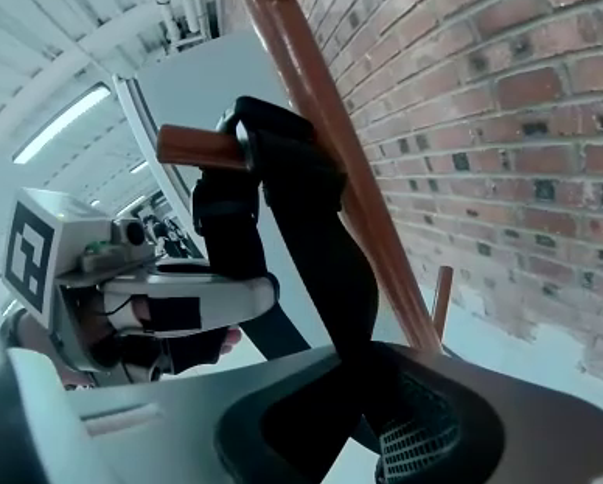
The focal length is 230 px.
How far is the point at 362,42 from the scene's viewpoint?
1.507 feet

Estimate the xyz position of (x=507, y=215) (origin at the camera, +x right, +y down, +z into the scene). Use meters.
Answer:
(0.403, -0.052, 0.347)

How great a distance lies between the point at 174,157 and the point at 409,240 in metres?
0.840

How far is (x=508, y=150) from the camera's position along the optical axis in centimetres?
27.8

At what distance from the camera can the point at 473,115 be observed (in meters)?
0.311

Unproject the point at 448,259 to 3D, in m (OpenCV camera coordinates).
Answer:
(0.449, 0.058, 0.630)

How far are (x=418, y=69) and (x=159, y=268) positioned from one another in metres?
0.525

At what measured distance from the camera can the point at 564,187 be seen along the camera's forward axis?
208mm

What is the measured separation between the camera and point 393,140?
22.67 inches

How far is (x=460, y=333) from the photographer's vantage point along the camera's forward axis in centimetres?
81.2

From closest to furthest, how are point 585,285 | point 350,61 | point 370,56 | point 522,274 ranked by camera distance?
point 585,285 → point 522,274 → point 370,56 → point 350,61

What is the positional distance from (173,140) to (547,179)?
0.467 meters

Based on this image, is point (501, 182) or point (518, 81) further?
point (501, 182)

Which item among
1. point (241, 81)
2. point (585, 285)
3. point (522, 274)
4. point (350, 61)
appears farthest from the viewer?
point (241, 81)

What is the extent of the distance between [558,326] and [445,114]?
56.0 cm

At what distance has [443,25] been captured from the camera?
257 mm

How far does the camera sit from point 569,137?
0.554 feet

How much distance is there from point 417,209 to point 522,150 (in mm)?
402

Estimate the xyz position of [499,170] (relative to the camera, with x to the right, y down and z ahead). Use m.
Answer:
(0.354, -0.135, 0.317)

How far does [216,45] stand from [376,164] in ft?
2.024

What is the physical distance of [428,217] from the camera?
2.021 ft

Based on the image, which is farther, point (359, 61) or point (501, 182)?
point (359, 61)

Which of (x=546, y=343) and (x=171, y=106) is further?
(x=171, y=106)
